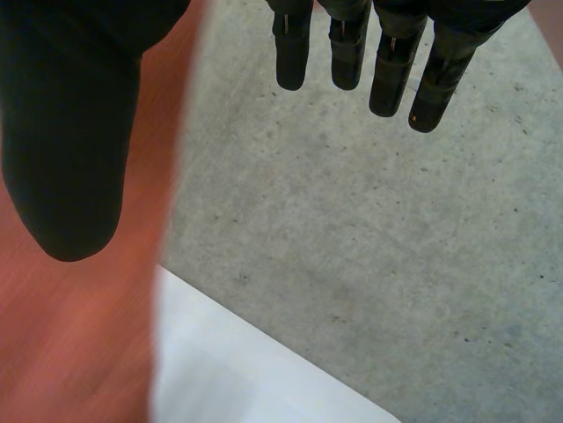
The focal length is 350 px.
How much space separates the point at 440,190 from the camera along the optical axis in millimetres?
647

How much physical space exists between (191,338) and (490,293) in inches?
21.74

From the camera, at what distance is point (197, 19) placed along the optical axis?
685 mm

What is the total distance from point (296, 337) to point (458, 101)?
0.55 metres

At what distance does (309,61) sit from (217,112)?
204 mm

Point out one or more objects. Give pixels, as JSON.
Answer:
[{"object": "cloth", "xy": [80, 335]}]

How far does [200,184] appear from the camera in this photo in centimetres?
71.3

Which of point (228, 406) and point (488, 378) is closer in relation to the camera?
point (228, 406)

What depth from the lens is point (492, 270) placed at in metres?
0.65

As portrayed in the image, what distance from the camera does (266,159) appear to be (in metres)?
0.69

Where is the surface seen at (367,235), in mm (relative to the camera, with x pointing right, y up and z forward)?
(172, -52, 673)

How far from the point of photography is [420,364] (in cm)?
67.6

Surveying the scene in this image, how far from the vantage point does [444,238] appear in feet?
2.14

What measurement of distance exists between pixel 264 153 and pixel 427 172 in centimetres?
31.2

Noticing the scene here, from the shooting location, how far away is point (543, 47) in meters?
0.60

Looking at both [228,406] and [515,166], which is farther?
[515,166]

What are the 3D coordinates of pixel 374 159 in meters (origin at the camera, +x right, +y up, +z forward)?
(0.182, 0.094, 0.659)
